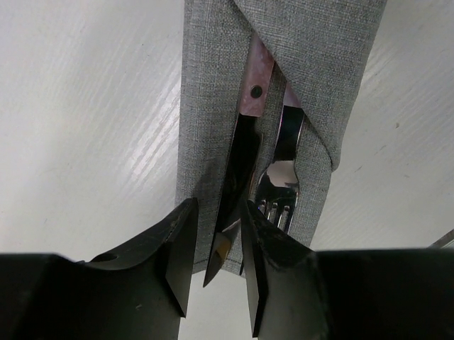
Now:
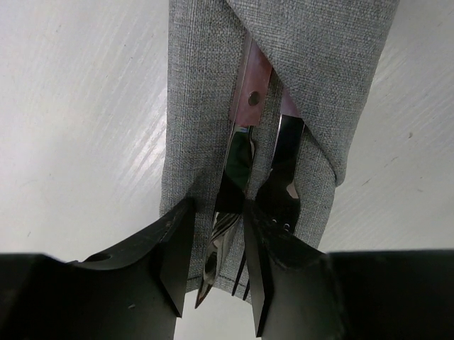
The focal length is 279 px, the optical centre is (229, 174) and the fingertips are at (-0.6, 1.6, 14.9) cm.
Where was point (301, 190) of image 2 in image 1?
[301, 174]
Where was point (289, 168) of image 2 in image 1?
[290, 154]
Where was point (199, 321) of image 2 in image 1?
[207, 302]
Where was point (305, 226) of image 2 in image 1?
[304, 208]
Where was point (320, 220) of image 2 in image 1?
[318, 202]
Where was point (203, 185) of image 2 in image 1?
[214, 176]
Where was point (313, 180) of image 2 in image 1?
[312, 165]
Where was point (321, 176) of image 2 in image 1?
[319, 161]
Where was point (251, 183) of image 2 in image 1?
[255, 170]
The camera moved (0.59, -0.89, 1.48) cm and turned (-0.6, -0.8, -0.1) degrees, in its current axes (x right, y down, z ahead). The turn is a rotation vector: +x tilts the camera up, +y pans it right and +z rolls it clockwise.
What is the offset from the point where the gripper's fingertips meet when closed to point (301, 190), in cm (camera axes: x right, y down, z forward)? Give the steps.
Match in image 1: (301, 174)
Lens distortion: small
With the camera's turn undone = (301, 174) rotated by (0.6, 0.8, 0.1) degrees = (305, 171)
Parallax in y = 171 − 190 = -19 px
Pixels from centre = 171 − 174 = -3 px
Depth = (focal length × move down − pixels from centre × move ahead) ÷ parallax = (279 × (-0.89) − (-3) × 1.48) ÷ (-19) = (-248.31 − (-4.44)) ÷ (-19) = -243.87 ÷ (-19) = 12.8 cm
Right of the camera = (x − centre x) × depth ÷ focal length = (301 − 229) × 12.8 ÷ 279 = 3.3 cm
Down from the camera = (y − centre y) × depth ÷ focal length = (190 − 174) × 12.8 ÷ 279 = 0.7 cm
Offset = (right, down, depth) − fingertips = (3.3, 0.7, 12.8) − (-0.6, 1.6, 14.9) = (3.9, -0.9, -2.1) cm
Between the fingers? no
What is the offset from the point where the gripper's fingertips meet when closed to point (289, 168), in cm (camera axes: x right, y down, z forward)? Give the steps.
Match in image 1: (290, 154)
Lens distortion: small
With the camera's turn undone = (290, 154) rotated by (0.6, 0.8, 0.1) degrees = (294, 151)
Parallax in y = 151 − 168 = -17 px
Pixels from centre = 151 − 174 = -23 px
Depth = (focal length × move down − pixels from centre × move ahead) ÷ parallax = (279 × (-0.89) − (-23) × 1.48) ÷ (-17) = (-248.31 − (-34.04)) ÷ (-17) = -214.27 ÷ (-17) = 12.6 cm
Right of the camera = (x − centre x) × depth ÷ focal length = (289 − 229) × 12.6 ÷ 279 = 2.7 cm
Down from the camera = (y − centre y) × depth ÷ focal length = (168 − 174) × 12.6 ÷ 279 = -0.3 cm
Offset = (right, down, depth) − fingertips = (2.7, -0.3, 12.6) − (-0.6, 1.6, 14.9) = (3.3, -1.9, -2.3) cm
Between the fingers? no
